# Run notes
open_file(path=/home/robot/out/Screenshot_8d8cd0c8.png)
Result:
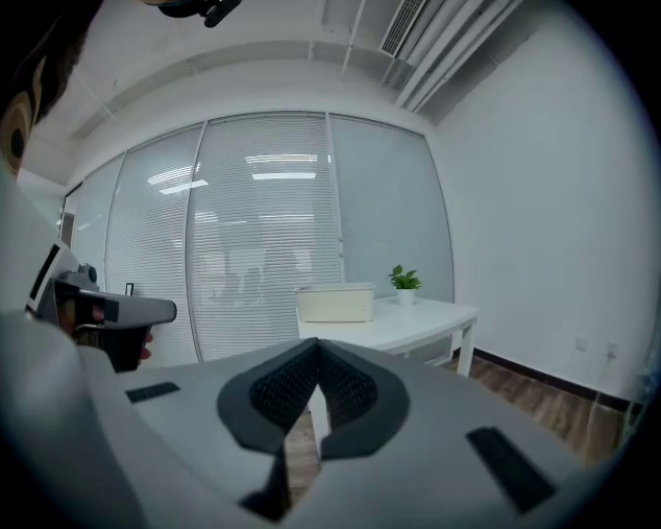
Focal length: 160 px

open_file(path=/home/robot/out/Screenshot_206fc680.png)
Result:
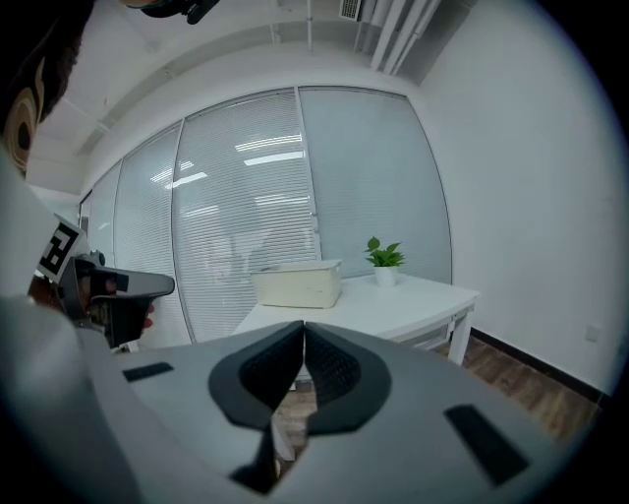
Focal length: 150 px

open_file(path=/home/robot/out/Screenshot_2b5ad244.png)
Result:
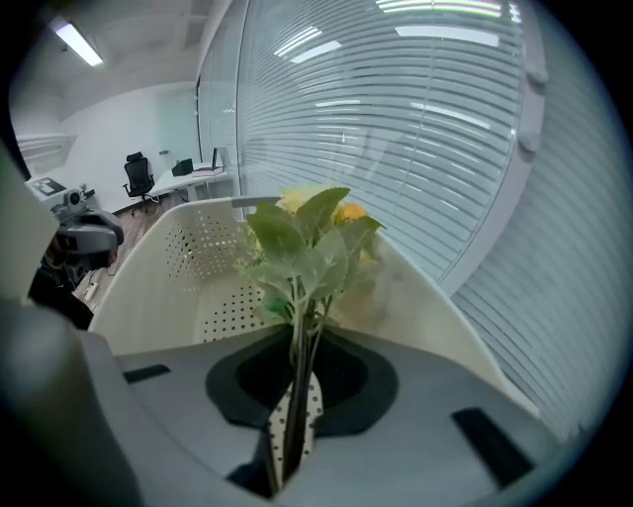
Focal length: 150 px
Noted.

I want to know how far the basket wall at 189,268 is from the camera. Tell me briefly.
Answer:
Depth: 188 mm.
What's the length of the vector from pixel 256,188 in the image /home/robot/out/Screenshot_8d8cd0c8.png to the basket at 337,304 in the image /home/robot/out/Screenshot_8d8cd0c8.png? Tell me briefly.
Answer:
It's about 937 mm.
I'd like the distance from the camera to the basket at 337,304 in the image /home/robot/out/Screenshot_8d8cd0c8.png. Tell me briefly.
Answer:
I'd say 636 mm.
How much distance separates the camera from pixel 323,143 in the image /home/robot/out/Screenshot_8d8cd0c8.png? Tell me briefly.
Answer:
1077 mm, roughly.
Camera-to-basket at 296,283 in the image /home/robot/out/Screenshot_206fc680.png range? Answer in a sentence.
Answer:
The camera is 511 mm from the basket at 296,283 in the image /home/robot/out/Screenshot_206fc680.png.
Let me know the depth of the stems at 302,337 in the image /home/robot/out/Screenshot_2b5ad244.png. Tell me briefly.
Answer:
Somewhere near 87 mm.
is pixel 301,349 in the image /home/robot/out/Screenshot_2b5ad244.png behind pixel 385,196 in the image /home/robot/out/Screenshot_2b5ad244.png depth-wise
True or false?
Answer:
false
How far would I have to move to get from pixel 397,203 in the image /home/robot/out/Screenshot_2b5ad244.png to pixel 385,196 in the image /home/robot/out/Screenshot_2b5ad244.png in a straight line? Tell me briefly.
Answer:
They're about 28 mm apart.
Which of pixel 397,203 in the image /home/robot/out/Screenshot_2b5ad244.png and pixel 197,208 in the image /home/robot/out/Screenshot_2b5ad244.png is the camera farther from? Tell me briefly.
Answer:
pixel 397,203 in the image /home/robot/out/Screenshot_2b5ad244.png
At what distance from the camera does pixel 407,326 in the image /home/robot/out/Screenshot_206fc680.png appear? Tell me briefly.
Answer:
Approximately 305 mm.
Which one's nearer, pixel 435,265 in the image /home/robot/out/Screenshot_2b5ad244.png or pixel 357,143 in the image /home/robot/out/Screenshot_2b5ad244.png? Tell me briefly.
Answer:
Pixel 435,265 in the image /home/robot/out/Screenshot_2b5ad244.png is nearer the lens.
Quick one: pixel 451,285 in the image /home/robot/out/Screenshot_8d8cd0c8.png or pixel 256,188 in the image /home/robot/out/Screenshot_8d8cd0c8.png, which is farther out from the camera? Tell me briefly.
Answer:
The more distant is pixel 451,285 in the image /home/robot/out/Screenshot_8d8cd0c8.png.
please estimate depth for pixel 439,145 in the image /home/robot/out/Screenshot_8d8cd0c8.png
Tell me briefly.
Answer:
1298 mm from the camera.
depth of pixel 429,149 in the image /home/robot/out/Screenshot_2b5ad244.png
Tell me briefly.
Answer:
It's roughly 175 mm from the lens.
